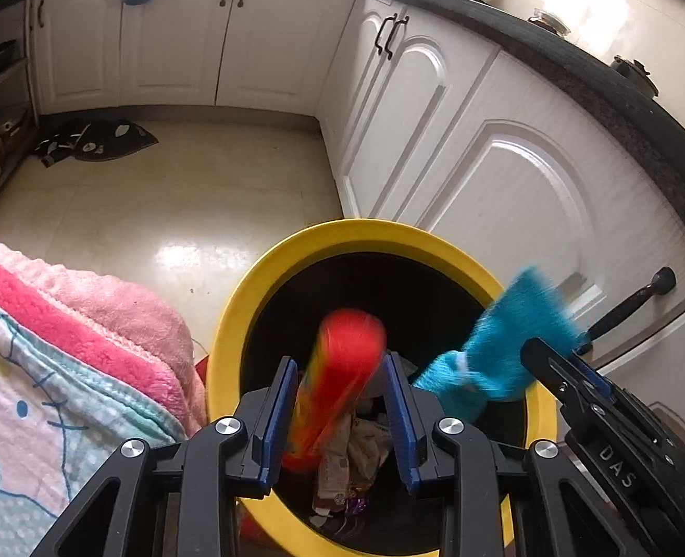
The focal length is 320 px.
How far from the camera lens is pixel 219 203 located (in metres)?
0.927

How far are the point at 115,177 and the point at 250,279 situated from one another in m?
1.030

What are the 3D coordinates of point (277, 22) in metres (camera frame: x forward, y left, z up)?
(0.842, 0.219, 0.901)

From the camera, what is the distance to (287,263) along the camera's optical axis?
21.5cm

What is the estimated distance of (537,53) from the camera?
24.7 centimetres

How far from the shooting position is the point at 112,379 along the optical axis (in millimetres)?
94

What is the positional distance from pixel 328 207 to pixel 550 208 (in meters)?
0.826

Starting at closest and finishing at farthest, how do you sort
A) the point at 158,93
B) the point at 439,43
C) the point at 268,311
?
1. the point at 268,311
2. the point at 439,43
3. the point at 158,93

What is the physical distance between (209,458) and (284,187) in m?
1.066

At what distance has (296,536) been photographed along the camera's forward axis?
117 mm

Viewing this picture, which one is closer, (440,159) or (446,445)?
(446,445)

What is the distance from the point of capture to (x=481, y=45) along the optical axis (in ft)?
1.169

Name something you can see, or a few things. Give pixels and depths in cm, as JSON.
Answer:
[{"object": "yellow-rimmed bin", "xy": [254, 293], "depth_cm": 19.2}, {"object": "dark mat", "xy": [98, 141], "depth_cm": 88.9}]

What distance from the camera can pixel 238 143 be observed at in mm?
1126

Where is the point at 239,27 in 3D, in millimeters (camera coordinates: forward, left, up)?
(830, 354, 885)

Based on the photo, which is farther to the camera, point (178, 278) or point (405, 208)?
point (178, 278)

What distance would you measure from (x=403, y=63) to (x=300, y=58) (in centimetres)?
60.8

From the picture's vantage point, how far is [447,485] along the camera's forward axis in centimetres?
6.3
